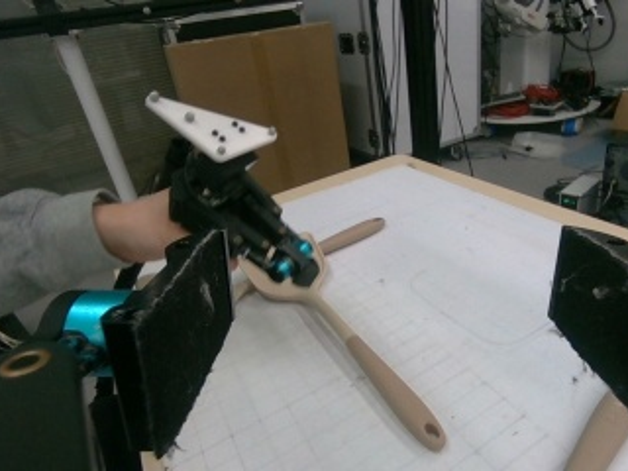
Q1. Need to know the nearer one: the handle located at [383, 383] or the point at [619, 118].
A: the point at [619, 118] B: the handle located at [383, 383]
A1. B

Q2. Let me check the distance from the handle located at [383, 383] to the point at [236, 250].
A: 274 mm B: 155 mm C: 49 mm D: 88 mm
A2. B

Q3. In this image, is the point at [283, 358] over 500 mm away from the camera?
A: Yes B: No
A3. B

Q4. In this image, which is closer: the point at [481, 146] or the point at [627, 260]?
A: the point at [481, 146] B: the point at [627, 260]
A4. B

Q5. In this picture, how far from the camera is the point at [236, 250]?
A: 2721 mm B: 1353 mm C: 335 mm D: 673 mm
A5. C

